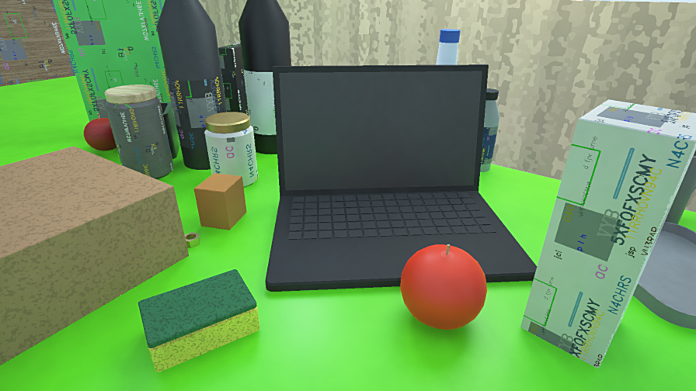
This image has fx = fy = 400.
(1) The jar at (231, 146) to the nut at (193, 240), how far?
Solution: 0.169 metres.
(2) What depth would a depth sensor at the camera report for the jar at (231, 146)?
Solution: 0.602 metres.
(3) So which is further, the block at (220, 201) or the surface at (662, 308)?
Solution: The block at (220, 201).
